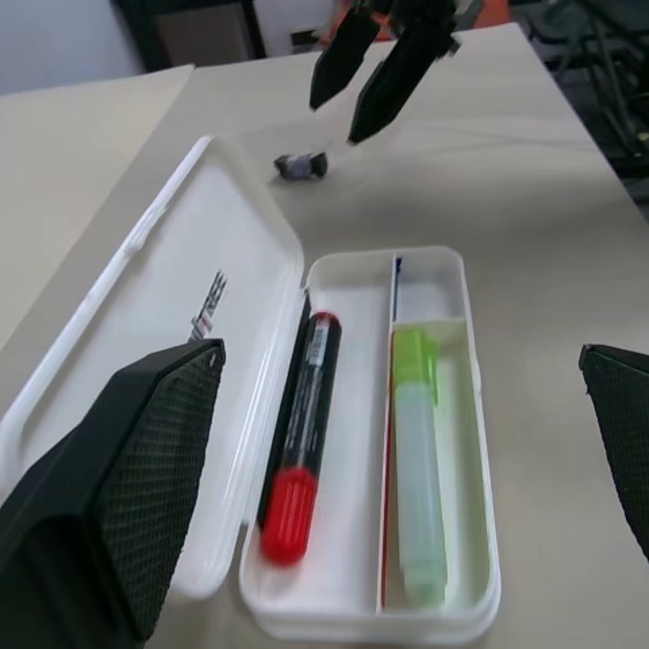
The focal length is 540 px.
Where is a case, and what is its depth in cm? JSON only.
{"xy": [208, 264], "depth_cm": 21.4}
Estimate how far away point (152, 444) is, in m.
0.069
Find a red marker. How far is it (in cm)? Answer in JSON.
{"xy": [295, 480], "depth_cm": 20.6}
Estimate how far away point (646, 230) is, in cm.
30.6
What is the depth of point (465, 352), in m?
0.242
